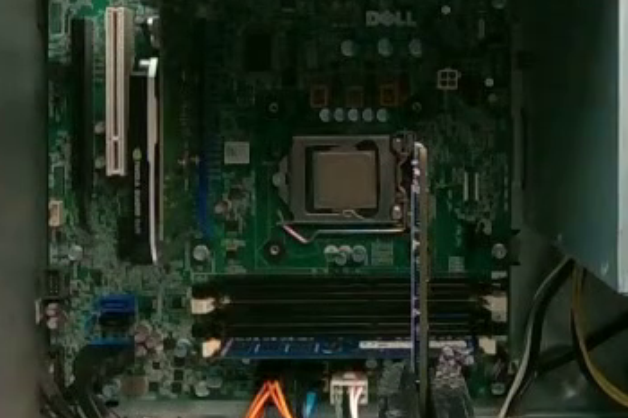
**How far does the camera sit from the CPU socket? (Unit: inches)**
about 14.6 inches

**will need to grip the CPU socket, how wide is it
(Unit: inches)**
about 2.4 inches

